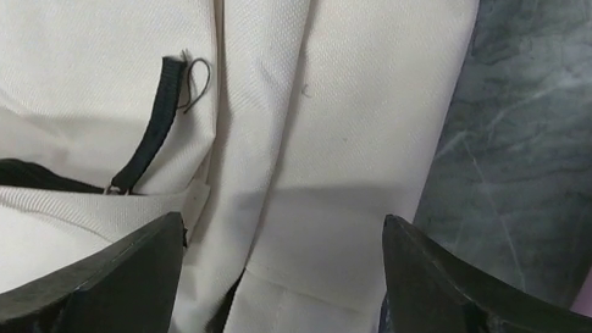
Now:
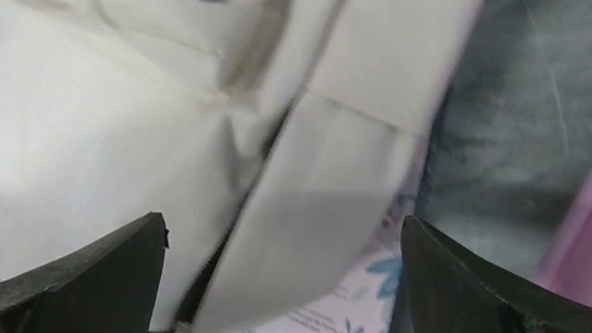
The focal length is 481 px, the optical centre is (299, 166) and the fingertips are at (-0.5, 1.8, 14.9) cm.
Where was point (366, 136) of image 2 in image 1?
[317, 318]
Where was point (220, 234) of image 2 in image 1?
out of view
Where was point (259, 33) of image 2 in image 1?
[187, 213]
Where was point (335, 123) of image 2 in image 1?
[282, 309]
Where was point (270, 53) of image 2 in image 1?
[202, 225]
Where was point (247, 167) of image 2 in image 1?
out of view
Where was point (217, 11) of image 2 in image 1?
[136, 203]
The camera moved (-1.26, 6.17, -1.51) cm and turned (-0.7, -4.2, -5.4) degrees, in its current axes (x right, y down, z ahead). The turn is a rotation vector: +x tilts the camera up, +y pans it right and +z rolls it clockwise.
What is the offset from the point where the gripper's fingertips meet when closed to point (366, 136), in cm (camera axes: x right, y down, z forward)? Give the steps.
Match in image 1: (317, 318)
Lens distortion: small
Without the rotation = (317, 318) rotated by (0.7, 4.2, 5.4) degrees = (338, 315)
Disparity in y = 315 − 136 = 179 px
Pixels from centre = 315 − 166 = 149 px
Depth = (focal length × move down − pixels from centre × move ahead) / disparity = (481 × 6.17 − 149 × (-1.51)) / 179 = (2967.77 − (-224.99)) / 179 = 3192.76 / 179 = 17.8 cm
Right of the camera = (x − centre x) × depth / focal length = (366 − 299) × 17.8 / 481 = 2.5 cm
Down from the camera = (y − centre y) × depth / focal length = (136 − 166) × 17.8 / 481 = -1.1 cm
Offset = (right, down, depth) − fingertips = (2.5, -1.1, 17.8) − (-0.5, 1.8, 14.9) = (3.0, -2.9, 2.9) cm
Would closing now pinch that exact spot? no
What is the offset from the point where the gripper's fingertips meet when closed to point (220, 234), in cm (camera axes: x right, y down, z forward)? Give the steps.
Match in image 1: out of view, so can't triangulate
Depth by eye ≈ 20.8 cm
Right of the camera = (x − centre x) × depth / focal length = (220 − 299) × 20.8 / 481 = -3.4 cm
Down from the camera = (y − centre y) × depth / focal length = (234 − 166) × 20.8 / 481 = 2.9 cm
Offset = (right, down, depth) − fingertips = (-3.4, 2.9, 20.8) − (-0.5, 1.8, 14.9) = (-2.9, 1.1, 5.9) cm
Would closing now pinch that exact spot? no
